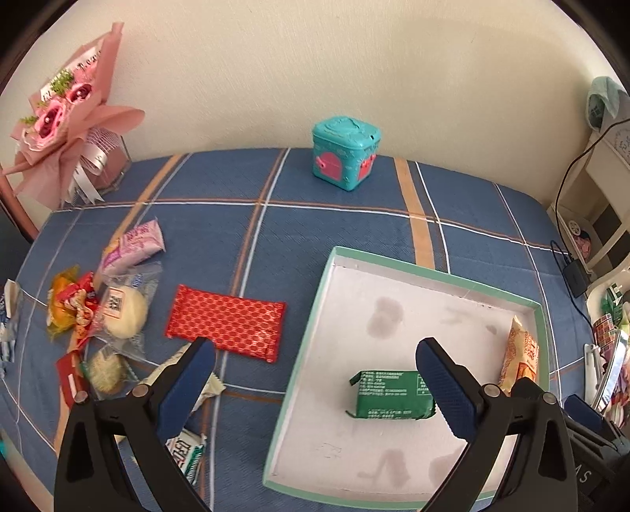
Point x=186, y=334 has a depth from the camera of 20 centimeters.
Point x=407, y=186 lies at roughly 34 centimeters from the camera.
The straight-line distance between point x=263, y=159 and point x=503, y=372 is 45 centimeters.
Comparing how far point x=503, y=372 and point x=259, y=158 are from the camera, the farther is point x=259, y=158.
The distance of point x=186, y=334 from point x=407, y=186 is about 36 centimeters.
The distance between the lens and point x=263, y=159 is 37 centimeters.
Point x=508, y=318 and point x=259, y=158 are 44 centimeters apart.
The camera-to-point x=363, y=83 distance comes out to 31 centimeters.
